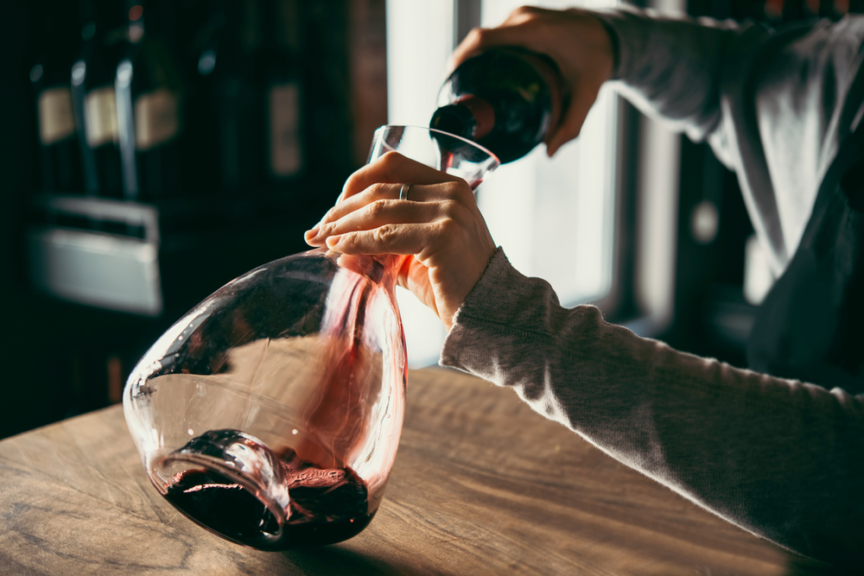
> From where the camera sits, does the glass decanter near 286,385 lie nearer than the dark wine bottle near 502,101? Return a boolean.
True
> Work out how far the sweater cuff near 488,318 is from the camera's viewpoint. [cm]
That's 51.2 centimeters.
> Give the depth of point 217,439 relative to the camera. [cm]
Its depth is about 47.0 centimeters.
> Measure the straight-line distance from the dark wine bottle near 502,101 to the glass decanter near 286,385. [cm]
Just about 28.7 centimeters.
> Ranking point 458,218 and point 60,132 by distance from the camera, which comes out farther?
It would be point 60,132.
